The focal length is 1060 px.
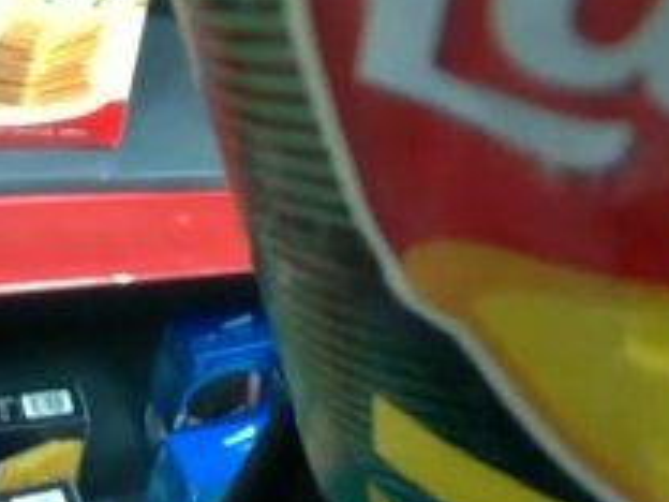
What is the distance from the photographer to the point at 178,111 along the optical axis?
51.8 centimetres

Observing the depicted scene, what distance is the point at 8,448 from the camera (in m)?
0.75

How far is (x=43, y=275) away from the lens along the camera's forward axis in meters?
0.47

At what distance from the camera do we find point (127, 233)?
484 mm

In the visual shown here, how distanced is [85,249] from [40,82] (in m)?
0.07

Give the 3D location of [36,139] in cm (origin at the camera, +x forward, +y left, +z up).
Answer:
(47.3, 11.7, 4.5)

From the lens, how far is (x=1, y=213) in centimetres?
45.6

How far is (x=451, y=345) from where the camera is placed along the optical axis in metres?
0.06

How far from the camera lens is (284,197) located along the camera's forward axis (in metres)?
0.06

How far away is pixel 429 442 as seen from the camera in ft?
0.20

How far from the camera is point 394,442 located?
0.203 feet

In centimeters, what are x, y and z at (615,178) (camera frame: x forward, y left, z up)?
(4.5, -1.2, 0.3)

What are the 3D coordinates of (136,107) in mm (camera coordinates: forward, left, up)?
(511, 85, 64)

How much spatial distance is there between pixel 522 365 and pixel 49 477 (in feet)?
2.50

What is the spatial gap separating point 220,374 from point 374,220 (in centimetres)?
75.4

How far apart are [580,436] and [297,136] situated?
2.1 cm
